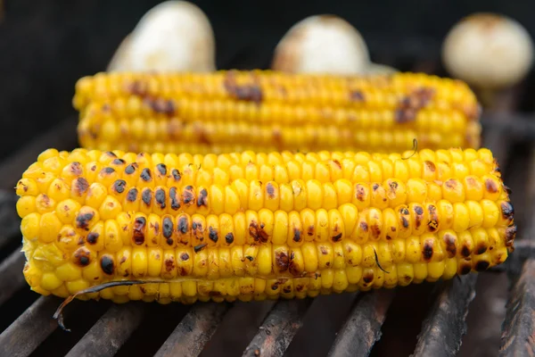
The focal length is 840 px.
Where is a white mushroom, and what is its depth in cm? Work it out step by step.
Position in the image: (322, 47)
Opposite edges: (275, 48), (366, 47)
Apparent span = sqrt((366 - 275)^2 + (48 - 47)^2) = 91 px
Actual span ≈ 4.2 cm
Distance from the camera = focal length * actual span / apparent span = 840 * 4.2 / 91 = 38.8 cm
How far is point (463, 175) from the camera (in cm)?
26.7
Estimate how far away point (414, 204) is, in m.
0.262
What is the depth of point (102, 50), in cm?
43.6
